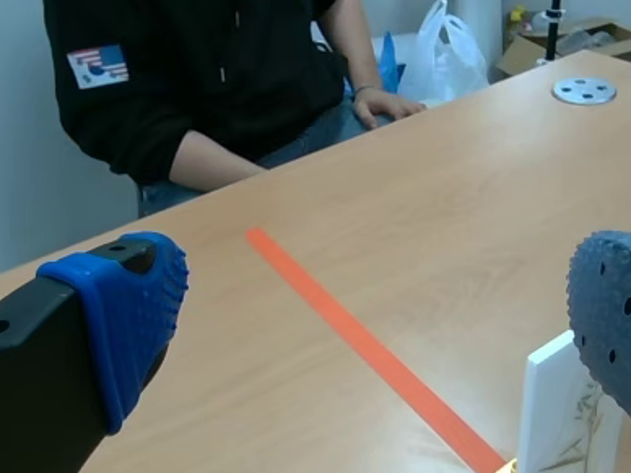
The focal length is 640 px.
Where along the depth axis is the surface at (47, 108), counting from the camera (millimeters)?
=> 1019 mm
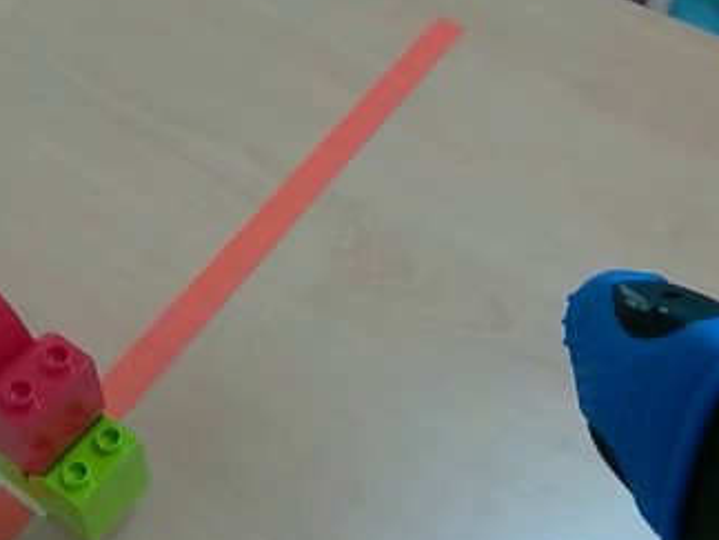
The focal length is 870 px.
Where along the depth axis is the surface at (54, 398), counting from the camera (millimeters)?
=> 266 mm
